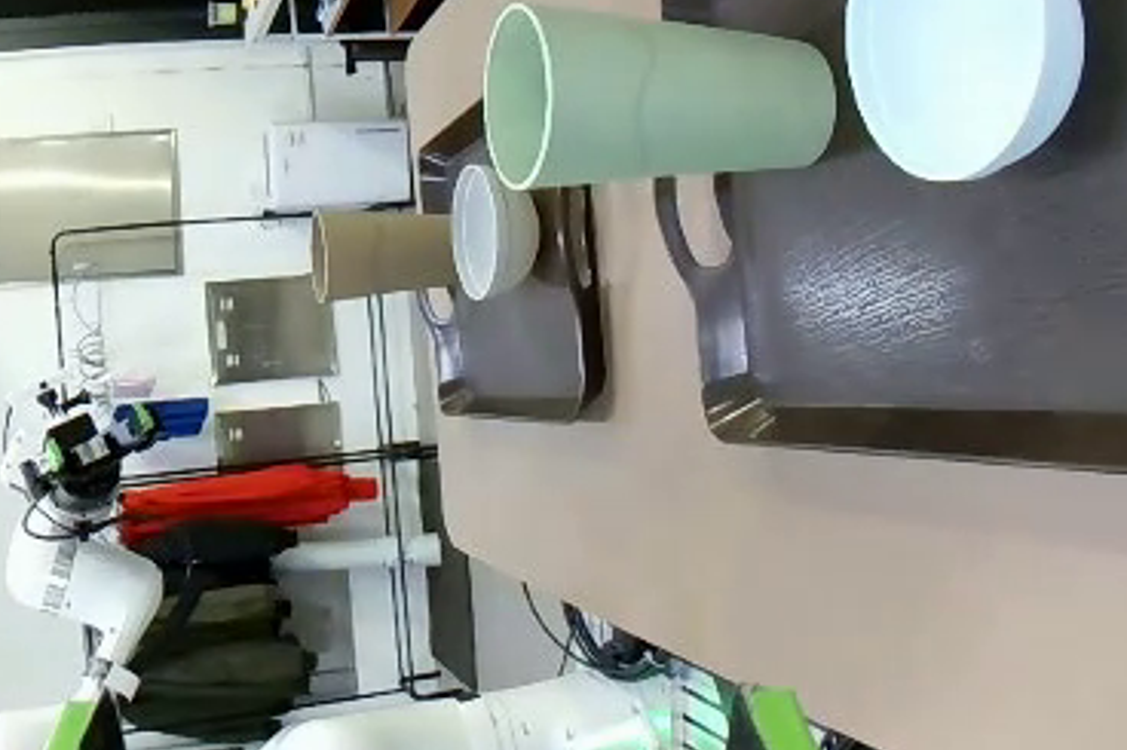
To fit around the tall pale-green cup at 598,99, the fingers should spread seven centimetres.
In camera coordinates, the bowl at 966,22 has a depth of thirty-six centimetres.
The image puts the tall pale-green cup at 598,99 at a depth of forty-six centimetres.
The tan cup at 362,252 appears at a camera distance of one hundred centimetres.
